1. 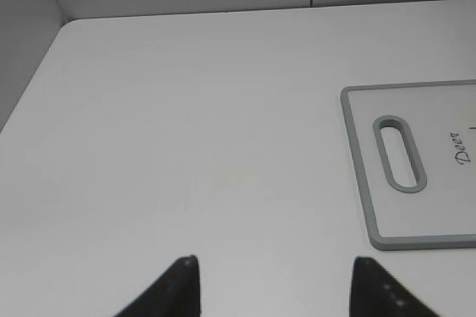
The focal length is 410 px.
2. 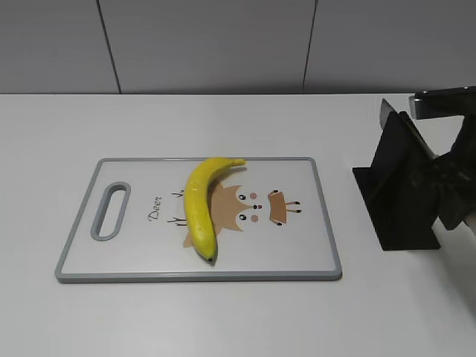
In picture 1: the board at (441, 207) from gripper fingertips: 13 inches.
